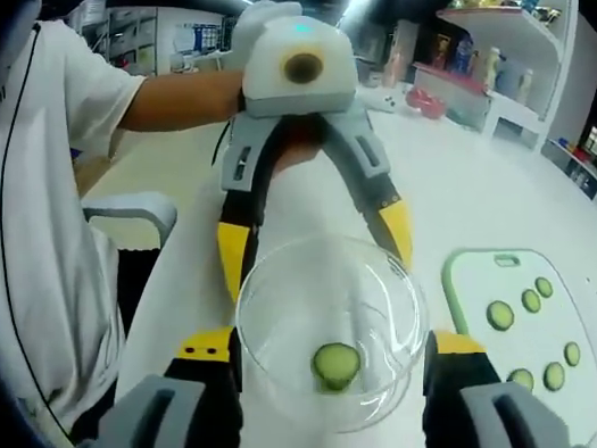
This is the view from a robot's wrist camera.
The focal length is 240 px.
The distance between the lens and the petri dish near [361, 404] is 12 cm.
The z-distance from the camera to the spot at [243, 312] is 13 cm.
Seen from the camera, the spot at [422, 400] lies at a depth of 11 cm.
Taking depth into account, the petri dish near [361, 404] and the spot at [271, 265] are 11 cm apart.
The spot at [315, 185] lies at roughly 30 cm from the camera.
